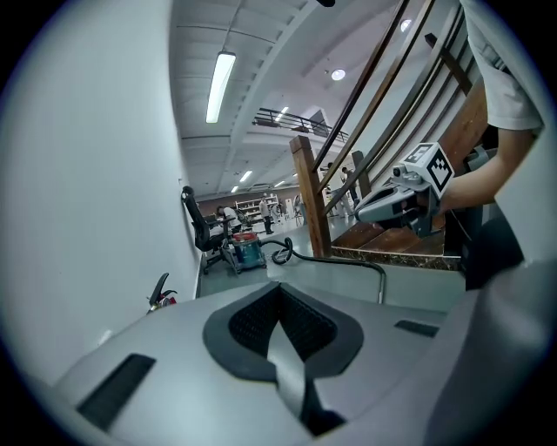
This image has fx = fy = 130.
> Would you say point <264, 270> lies more than 0.7 meters from where the camera is?
yes
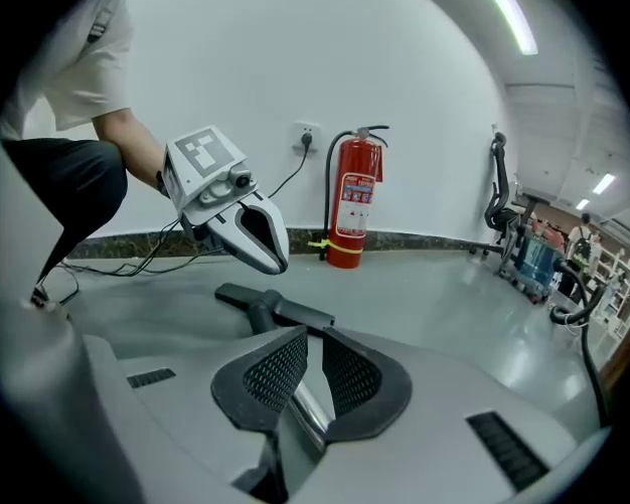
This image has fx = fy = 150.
> Would you say point <368, 311> lies more than 0.8 meters from where the camera is?
no
